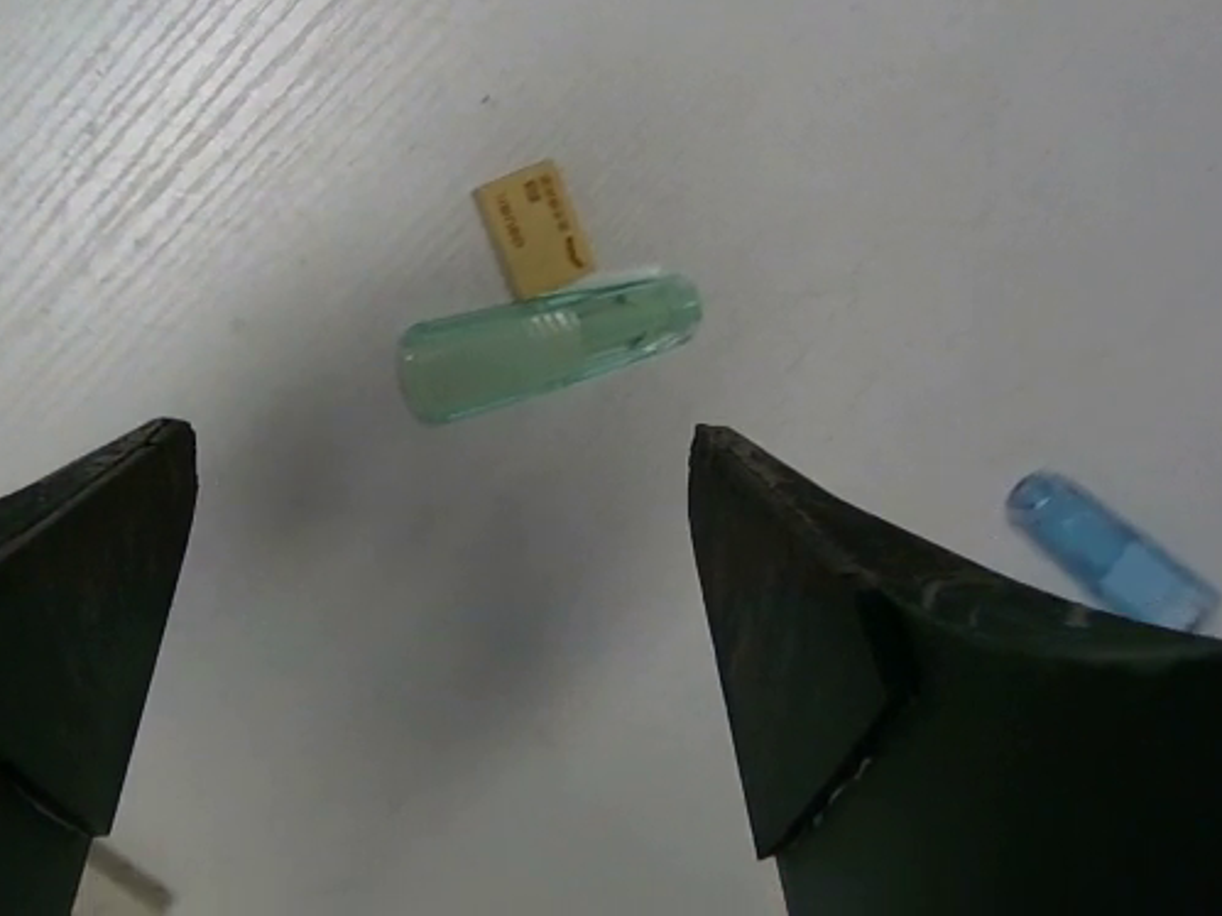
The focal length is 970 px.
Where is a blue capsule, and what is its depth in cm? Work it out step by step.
Position in the image: (1108, 552)
Endpoints: (1085, 589), (1132, 526)
Size in the image = √((1132 - 1085)² + (589 - 526)²) = 79 px
Actual size ≈ 2.5 cm
Depth = focal length × actual size / size in the image = 970 × 2.5 / 79 = 30.7 cm
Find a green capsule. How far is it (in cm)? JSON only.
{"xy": [544, 346], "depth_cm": 25.9}
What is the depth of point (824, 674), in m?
0.089
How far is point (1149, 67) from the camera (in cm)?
29.3
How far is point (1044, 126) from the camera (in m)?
0.290
